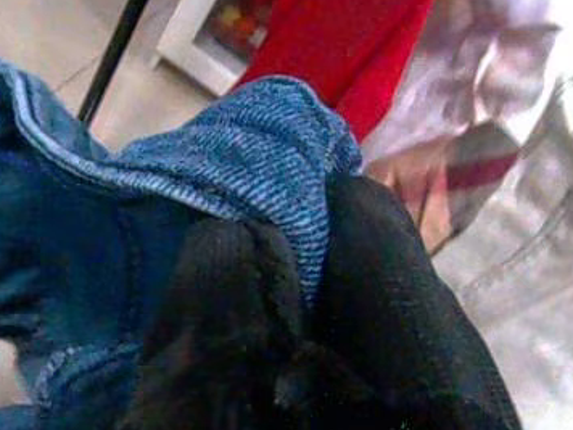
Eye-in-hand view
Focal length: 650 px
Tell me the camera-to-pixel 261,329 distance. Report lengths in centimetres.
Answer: 6.4
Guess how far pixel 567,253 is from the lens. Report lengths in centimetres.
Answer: 41.9
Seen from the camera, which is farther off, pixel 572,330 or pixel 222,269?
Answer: pixel 572,330
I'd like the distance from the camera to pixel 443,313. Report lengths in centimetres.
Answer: 6.7
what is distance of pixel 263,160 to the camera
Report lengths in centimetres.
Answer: 8.3
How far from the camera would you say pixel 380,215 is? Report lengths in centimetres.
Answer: 7.8
